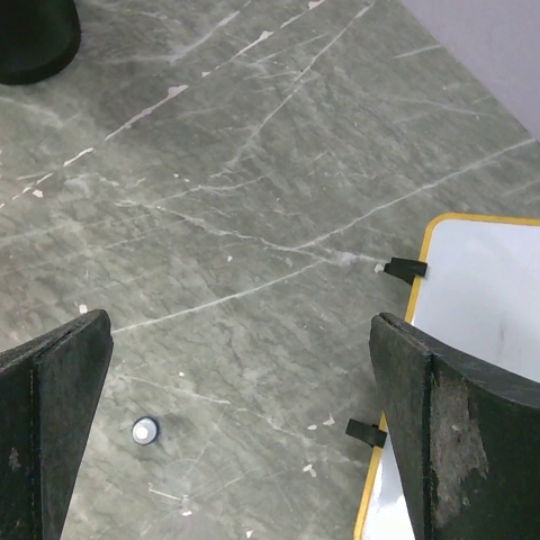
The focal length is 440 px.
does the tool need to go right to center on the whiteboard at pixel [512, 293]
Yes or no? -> yes
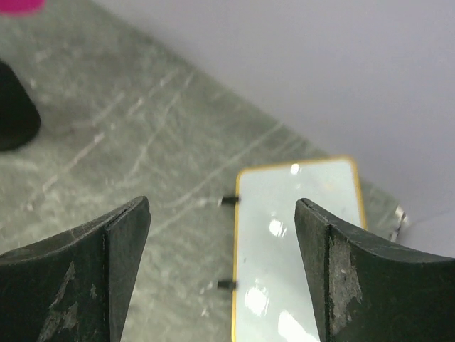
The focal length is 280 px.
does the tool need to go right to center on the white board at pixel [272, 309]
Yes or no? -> yes
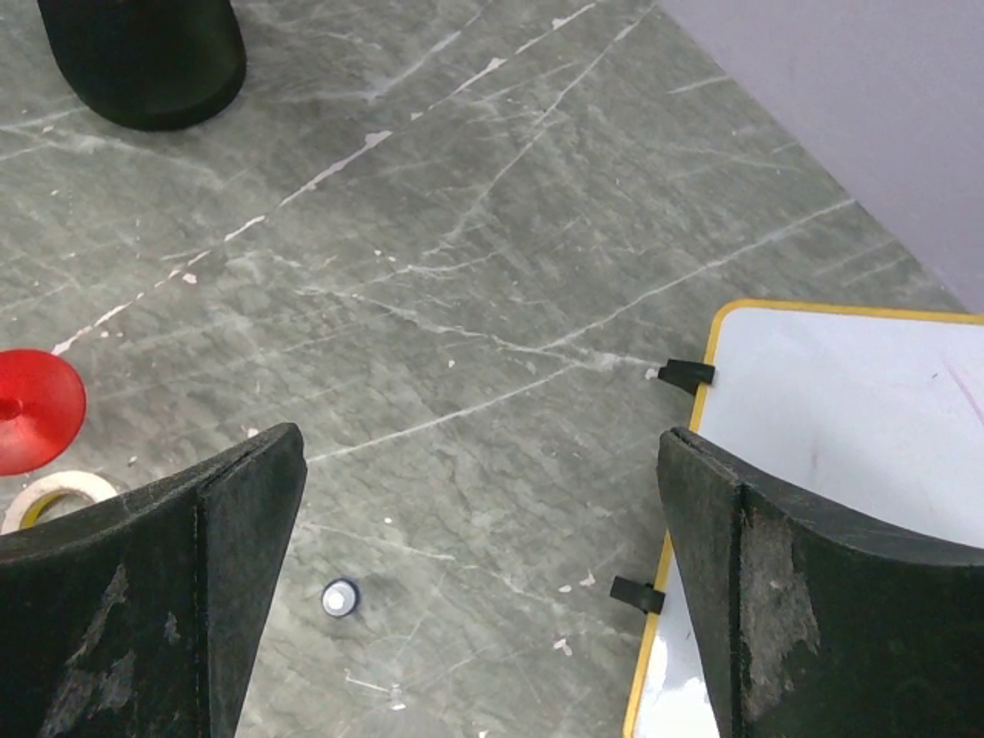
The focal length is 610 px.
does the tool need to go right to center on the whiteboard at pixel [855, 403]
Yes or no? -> yes
